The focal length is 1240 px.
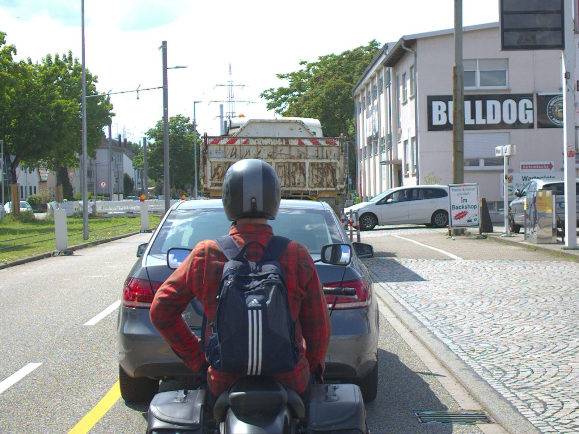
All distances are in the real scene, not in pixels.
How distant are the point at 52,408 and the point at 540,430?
343 cm

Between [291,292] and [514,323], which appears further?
[514,323]

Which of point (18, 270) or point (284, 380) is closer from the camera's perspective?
point (284, 380)

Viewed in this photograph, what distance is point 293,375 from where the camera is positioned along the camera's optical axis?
182 inches

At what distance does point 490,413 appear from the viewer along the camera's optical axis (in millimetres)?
8763

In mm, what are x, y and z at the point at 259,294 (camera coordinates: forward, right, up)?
(4693, -112, -291)

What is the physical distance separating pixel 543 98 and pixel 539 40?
24704mm

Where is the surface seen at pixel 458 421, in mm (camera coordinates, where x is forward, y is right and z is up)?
(8496, 1159, -1396)

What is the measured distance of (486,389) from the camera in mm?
9569

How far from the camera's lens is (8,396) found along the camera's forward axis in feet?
30.6

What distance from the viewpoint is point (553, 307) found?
15.1m

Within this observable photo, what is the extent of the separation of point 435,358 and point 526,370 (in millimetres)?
1445

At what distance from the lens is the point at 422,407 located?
890 centimetres

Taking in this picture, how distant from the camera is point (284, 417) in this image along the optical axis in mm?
4581

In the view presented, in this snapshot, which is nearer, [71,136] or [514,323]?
[514,323]

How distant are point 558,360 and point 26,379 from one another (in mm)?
4541

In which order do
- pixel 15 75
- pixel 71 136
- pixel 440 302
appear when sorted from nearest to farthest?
pixel 440 302 < pixel 15 75 < pixel 71 136

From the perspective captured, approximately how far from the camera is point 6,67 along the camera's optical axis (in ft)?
189

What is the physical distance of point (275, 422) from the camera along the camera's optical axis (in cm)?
457

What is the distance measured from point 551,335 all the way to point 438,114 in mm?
37492

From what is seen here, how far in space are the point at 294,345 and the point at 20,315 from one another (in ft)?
37.5

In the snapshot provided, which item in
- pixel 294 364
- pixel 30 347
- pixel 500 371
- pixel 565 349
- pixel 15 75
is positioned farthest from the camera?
pixel 15 75

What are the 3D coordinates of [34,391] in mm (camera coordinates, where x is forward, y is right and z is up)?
(9539, -1955, -1334)
